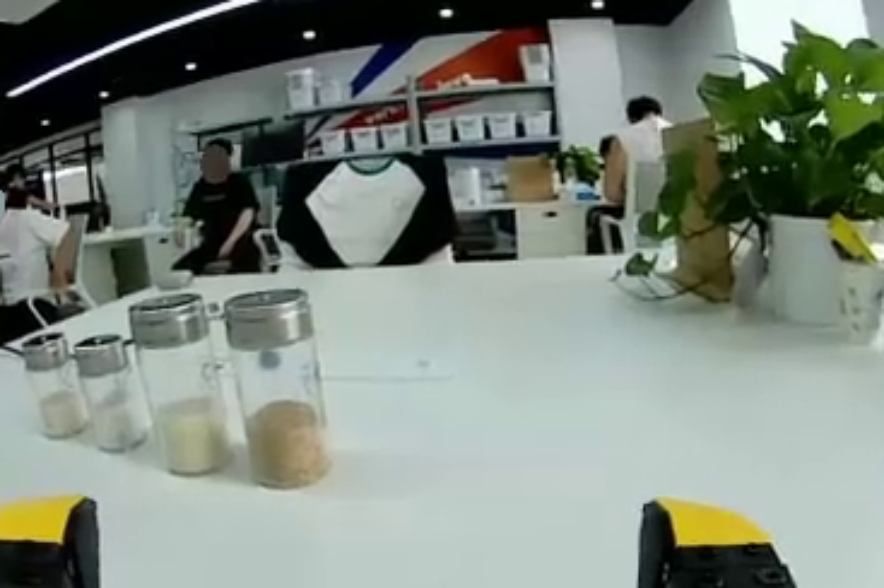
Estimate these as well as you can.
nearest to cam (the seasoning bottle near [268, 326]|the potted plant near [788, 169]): seasoning bottle
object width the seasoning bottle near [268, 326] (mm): 51
